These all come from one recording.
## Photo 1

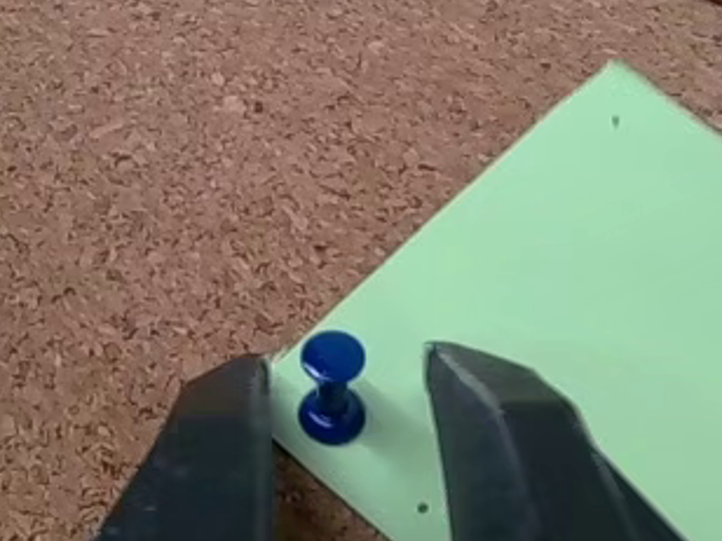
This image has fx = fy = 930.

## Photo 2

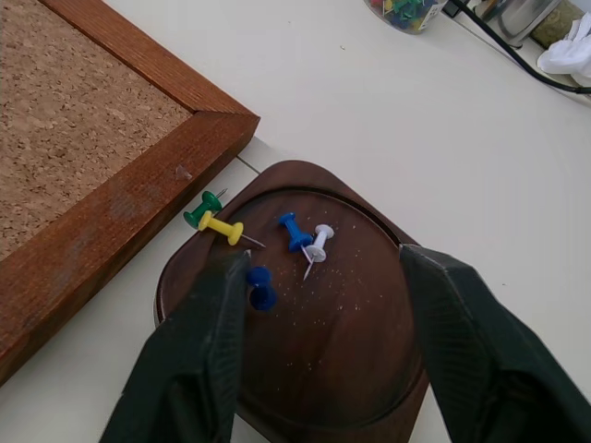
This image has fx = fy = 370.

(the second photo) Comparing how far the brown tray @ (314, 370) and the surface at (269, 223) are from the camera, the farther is the surface at (269, 223).
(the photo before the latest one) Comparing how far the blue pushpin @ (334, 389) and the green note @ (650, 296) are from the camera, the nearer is the blue pushpin.
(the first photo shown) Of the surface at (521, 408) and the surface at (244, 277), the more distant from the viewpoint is the surface at (244, 277).
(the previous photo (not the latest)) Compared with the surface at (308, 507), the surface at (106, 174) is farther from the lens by 31 millimeters.
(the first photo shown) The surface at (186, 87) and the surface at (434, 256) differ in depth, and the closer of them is the surface at (434, 256).
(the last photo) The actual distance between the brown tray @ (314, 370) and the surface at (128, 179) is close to 88 millimeters.
